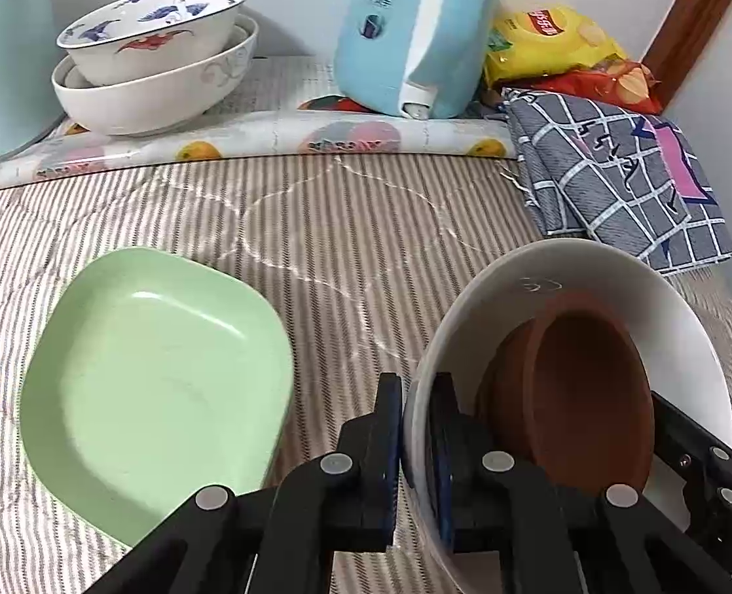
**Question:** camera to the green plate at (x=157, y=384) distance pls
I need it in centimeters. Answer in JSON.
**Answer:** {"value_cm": 19.2}

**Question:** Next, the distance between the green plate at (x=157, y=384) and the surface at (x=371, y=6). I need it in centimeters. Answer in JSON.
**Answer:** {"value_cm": 32.0}

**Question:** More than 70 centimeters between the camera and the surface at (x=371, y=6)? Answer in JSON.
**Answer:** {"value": false}

